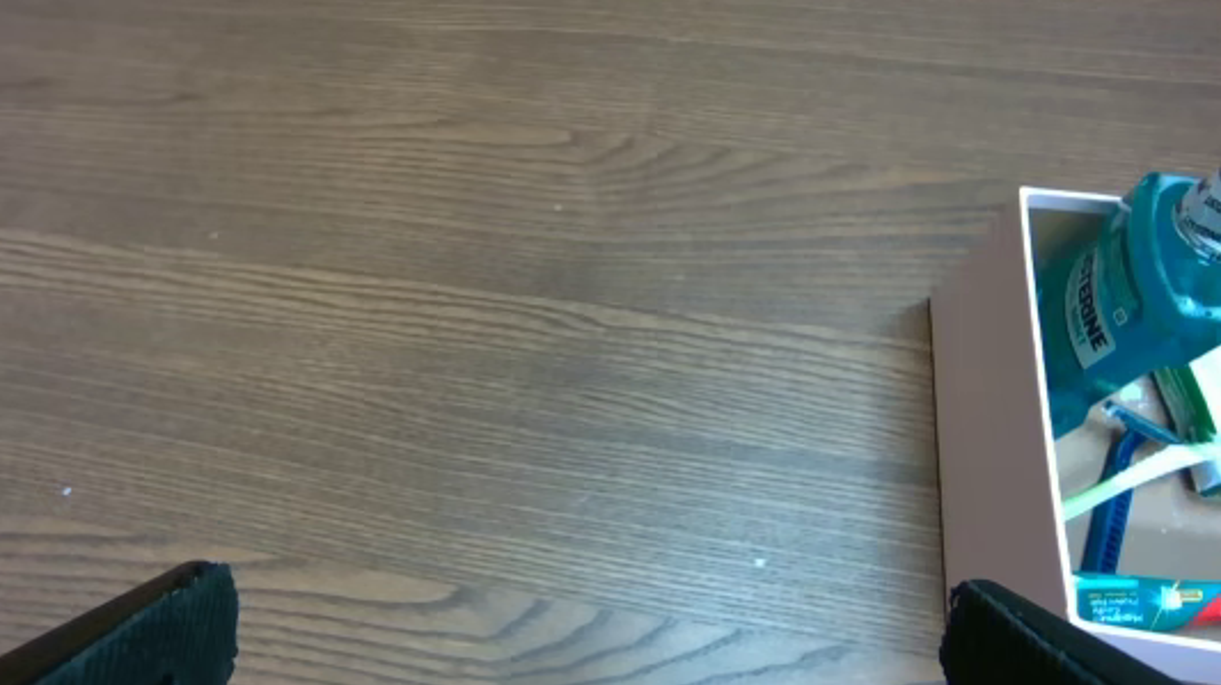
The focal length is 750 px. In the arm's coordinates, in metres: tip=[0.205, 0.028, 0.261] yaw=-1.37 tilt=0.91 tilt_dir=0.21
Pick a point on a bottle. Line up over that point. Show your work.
Bottle: pixel (1141, 292)
Where the gripper would land: (587, 676)
Gap right in the image: about 0.210 m
Gap up in the image: about 0.130 m
Image right, in the arm's axes = (cos(yaw), sin(yaw)) = (cos(-1.37), sin(-1.37)) = (0.199, -0.980)
Image up, in the arm's axes = (-sin(yaw), cos(yaw)) = (0.980, 0.199)
Move = gap right * image right + gap up * image up = 0.210 * (0.199, -0.980) + 0.130 * (0.980, 0.199) = (0.169, -0.180) m
Goal = tip + move = (0.205, 0.028) + (0.169, -0.180) = (0.374, -0.152) m
Length of the move = sqrt(0.169^2 + (-0.180)^2) = 0.247 m
Already lined up (within 0.02 m)? 0.247 >= 0.02, so no
